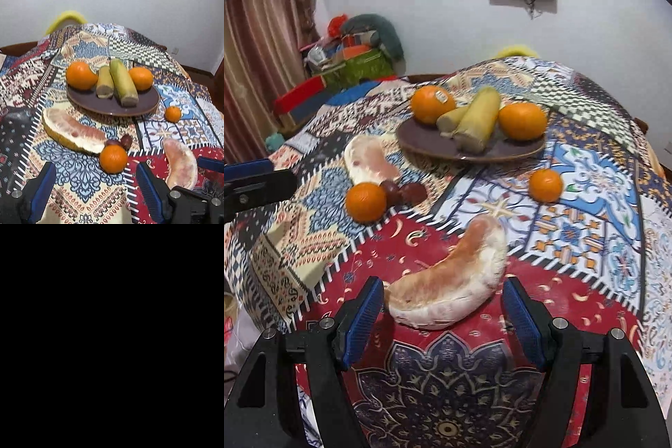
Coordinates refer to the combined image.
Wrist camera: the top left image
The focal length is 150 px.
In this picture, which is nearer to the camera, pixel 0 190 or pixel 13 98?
pixel 0 190

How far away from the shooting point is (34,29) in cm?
116.4

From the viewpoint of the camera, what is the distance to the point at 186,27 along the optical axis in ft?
4.693

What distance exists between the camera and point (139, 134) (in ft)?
0.810

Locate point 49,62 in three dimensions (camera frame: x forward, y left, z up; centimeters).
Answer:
(38.6, 17.2, 14.4)

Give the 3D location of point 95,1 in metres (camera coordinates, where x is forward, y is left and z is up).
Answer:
(1.115, 0.124, 1.033)

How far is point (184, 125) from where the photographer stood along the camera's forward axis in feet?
0.909

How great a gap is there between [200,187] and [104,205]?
5.75 inches

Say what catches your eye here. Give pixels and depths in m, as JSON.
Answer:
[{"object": "small mandarin", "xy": [173, 114], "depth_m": 0.273}, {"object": "peeled pomelo segment", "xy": [182, 164], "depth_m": 0.194}, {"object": "pomelo wedge", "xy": [72, 130], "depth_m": 0.209}, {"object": "brown plate", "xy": [150, 100], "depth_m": 0.304}]

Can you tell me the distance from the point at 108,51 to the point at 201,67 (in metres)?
2.045

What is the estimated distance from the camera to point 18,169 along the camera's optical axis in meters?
0.153

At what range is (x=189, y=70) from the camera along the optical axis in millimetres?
1926

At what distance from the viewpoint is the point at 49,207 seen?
13.3 centimetres

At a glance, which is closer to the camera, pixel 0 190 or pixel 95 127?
pixel 0 190

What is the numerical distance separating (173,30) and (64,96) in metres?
1.702

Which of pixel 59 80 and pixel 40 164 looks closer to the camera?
pixel 40 164

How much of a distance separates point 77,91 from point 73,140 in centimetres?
13.2

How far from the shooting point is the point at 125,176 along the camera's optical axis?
0.185m
